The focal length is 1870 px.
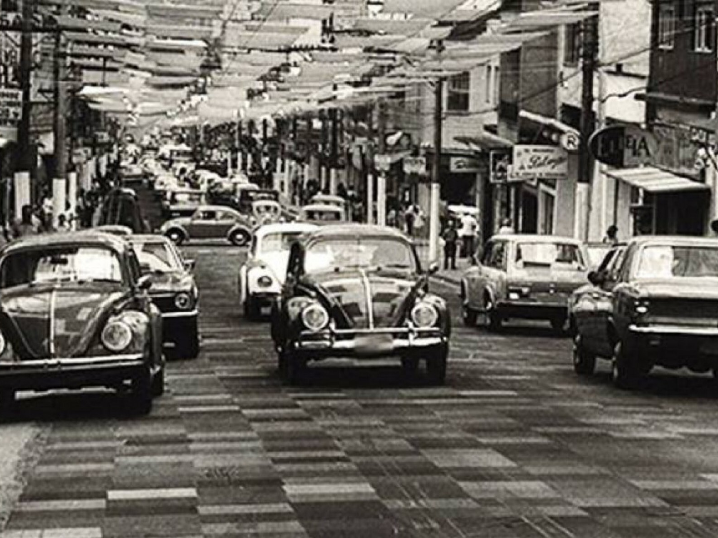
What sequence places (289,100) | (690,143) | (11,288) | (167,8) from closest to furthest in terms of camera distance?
(11,288) < (167,8) < (690,143) < (289,100)

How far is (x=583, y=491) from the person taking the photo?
12918 millimetres

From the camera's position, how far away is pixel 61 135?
5388 cm

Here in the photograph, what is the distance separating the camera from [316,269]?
22028 millimetres

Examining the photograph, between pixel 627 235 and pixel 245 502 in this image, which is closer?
pixel 245 502

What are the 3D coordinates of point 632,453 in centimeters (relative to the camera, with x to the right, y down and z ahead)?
(220, 148, 1503)

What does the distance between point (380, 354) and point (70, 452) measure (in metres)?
5.64

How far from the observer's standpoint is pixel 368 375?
22126 millimetres

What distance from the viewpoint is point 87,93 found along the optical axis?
199ft

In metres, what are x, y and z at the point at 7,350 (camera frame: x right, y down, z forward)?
(-3.31, 0.77, 17.57)

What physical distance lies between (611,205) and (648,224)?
20.8 ft

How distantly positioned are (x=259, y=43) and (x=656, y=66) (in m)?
11.5

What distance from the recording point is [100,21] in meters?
35.1

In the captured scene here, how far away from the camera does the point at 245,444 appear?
1554 cm

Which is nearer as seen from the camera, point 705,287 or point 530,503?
point 530,503

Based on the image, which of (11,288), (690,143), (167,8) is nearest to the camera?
(11,288)

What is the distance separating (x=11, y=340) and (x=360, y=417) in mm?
3374

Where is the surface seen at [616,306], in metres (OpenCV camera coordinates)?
(2.86, 0.41, 20.74)

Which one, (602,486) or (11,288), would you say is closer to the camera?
(602,486)

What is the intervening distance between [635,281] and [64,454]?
7762mm

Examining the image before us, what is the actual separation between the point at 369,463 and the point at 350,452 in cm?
64

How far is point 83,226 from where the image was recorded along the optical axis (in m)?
66.1

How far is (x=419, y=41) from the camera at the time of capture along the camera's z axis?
39510mm
